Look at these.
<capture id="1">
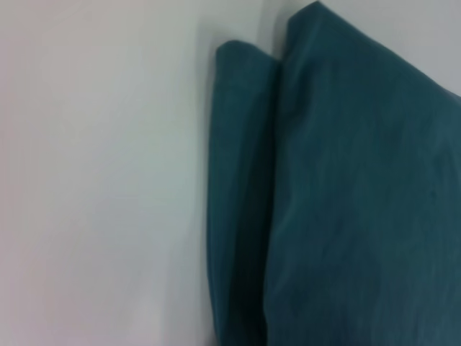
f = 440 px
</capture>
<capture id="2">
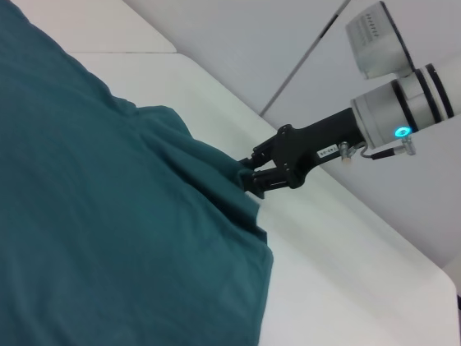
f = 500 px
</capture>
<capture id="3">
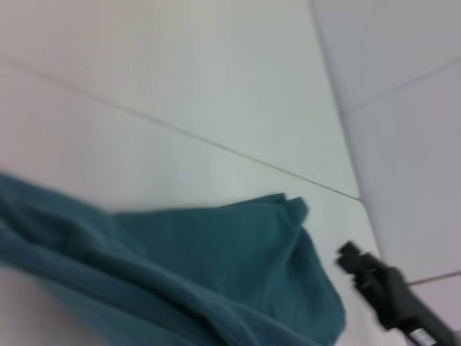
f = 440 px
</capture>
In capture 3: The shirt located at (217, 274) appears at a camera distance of 44.6 centimetres.
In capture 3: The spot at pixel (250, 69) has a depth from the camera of 69.7 centimetres.
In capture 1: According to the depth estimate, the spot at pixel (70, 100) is 17.0 centimetres from the camera.
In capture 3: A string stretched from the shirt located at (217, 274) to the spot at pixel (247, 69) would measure 36.2 centimetres.
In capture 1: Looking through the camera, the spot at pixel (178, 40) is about 20.1 centimetres away.
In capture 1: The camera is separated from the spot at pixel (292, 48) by 23.6 centimetres.
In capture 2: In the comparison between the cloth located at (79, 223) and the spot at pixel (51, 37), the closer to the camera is the cloth located at (79, 223).
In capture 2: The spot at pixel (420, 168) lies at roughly 77.2 centimetres from the camera.
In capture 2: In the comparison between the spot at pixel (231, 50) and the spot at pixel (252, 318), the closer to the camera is the spot at pixel (252, 318).
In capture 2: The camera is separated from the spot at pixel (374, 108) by 48.1 centimetres.
